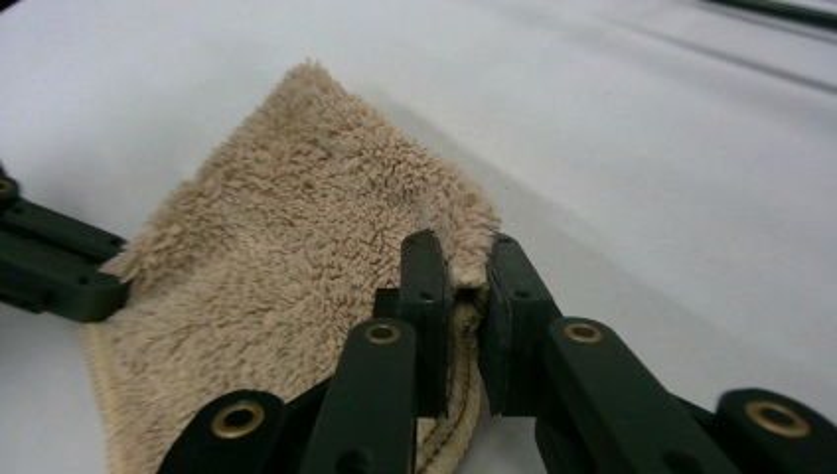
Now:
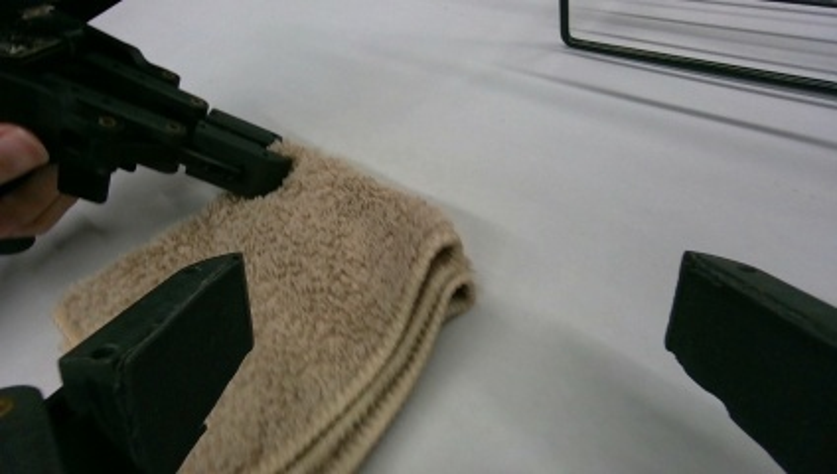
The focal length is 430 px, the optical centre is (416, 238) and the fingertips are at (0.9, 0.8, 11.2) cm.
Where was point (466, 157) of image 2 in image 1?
[557, 138]
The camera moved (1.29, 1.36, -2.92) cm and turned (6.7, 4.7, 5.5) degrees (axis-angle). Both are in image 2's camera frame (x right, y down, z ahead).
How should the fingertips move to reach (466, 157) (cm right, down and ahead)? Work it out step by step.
Same point in image 1: (557, 138)
Lens distortion: small
With the camera's turn undone = (557, 138) rotated by (-6.7, -4.7, -5.5) degrees = (509, 181)
Parallax in x = 509 - 466 = 43 px
Pixels from centre = 509 - 416 = 93 px
Depth = (focal length × move right - pixels from centre × move ahead) / parallax = (430 × 1.29 - 93 × (-2.92)) / 43 = (554.7 - (-271.56)) / 43 = 826.26 / 43 = 19.2 cm
Right of the camera = (x - centre x) × depth / focal length = (466 - 416) × 19.2 / 430 = 2.2 cm
Down from the camera = (y - centre y) × depth / focal length = (157 - 238) × 19.2 / 430 = -3.6 cm
Offset = (right, down, depth) - fingertips = (2.2, -3.6, 19.2) - (0.9, 0.8, 11.2) = (1.3, -4.4, 8.0) cm
Between the fingers? no
